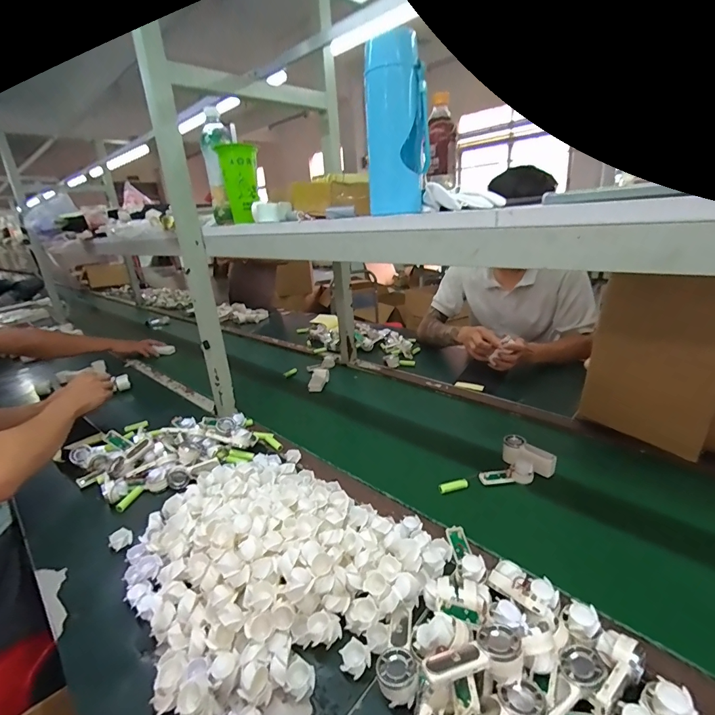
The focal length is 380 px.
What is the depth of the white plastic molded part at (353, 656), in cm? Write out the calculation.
Opposite edges: (366, 645), (342, 671)
Real size ~ 3.9 cm
Size in pixels = sqrt((366 - 342)**2 + (671 - 645)**2) = 35 px
Distance = focal length * real size / size in pixels = 380 * 3.9 / 35 = 42.3 cm
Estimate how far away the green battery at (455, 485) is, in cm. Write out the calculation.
Opposite edges: (438, 490), (468, 482)
Real size ~ 5.4 cm
Size in pixels = sqrt((468 - 438)**2 + (490 - 482)**2) = 31 px
Distance = focal length * real size / size in pixels = 380 * 5.4 / 31 = 66.2 cm
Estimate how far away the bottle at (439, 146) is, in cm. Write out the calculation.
Opposite edges: (444, 91), (442, 185)
Real size ~ 16.6 cm
Size in pixels = sqrt((444 - 442)**2 + (185 - 91)**2) = 94 px
Distance = focal length * real size / size in pixels = 380 * 16.6 / 94 = 67.1 cm
